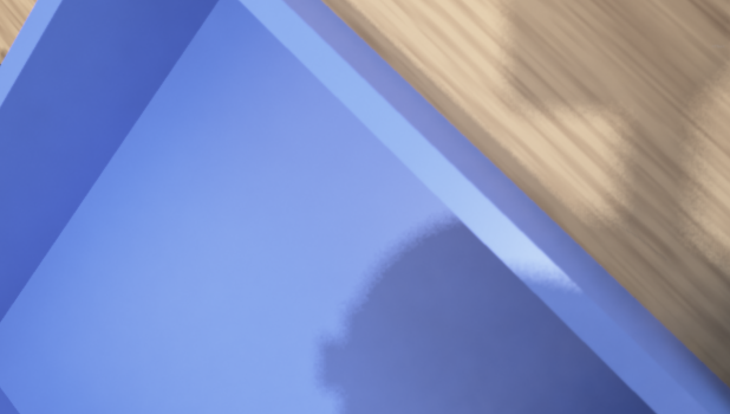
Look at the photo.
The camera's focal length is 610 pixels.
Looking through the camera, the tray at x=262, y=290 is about 18.1 centimeters away.
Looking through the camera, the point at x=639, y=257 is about 14.5 centimeters away.
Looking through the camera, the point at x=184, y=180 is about 18.9 centimeters away.
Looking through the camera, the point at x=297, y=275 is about 17.6 centimeters away.
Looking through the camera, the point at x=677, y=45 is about 14.0 centimeters away.
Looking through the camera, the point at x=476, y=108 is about 15.8 centimeters away.
